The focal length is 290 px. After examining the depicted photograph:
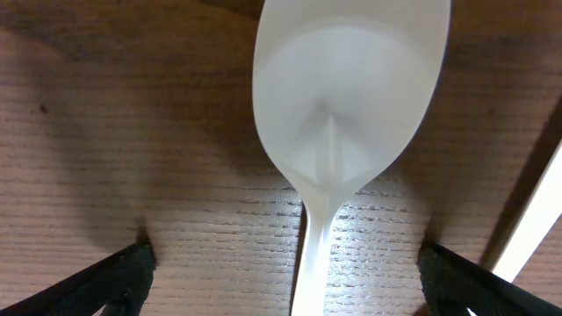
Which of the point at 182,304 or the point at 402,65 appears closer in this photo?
the point at 402,65

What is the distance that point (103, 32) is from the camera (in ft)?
0.22

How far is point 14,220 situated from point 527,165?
15.8 centimetres

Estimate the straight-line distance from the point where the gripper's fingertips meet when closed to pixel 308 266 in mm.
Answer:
10

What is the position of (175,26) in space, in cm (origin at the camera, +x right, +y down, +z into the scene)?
(-2.5, -3.0, 6.5)

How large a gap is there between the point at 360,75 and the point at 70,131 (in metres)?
0.08

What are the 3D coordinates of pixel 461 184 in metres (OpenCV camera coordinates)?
(0.053, 0.008, 0.084)

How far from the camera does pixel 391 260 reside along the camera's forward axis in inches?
3.83

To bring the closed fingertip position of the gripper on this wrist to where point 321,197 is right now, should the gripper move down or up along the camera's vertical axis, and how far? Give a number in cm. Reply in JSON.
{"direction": "up", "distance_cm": 2.3}

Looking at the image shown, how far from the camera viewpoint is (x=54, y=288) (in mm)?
63

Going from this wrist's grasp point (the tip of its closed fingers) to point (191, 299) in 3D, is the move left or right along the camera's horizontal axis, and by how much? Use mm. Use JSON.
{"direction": "left", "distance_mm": 33}

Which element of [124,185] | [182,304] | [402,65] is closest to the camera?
[402,65]

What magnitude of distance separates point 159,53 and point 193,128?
2.0 cm

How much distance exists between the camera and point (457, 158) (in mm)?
80

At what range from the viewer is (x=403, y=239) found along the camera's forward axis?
0.305ft

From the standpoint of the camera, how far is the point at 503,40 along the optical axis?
66mm

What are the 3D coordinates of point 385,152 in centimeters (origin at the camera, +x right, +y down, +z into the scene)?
(2.5, -0.2, 7.0)

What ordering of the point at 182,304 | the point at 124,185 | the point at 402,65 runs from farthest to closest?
1. the point at 182,304
2. the point at 124,185
3. the point at 402,65

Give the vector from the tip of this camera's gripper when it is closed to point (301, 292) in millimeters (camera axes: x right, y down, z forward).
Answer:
(8, 15, 8)

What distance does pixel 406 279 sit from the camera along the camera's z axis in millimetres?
101

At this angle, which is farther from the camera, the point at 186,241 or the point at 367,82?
the point at 186,241

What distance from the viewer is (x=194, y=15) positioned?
0.06m

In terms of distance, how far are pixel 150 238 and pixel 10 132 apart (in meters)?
0.05

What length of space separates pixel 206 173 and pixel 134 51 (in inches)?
1.41

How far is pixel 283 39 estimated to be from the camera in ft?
0.20

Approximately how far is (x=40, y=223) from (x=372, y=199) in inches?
4.18
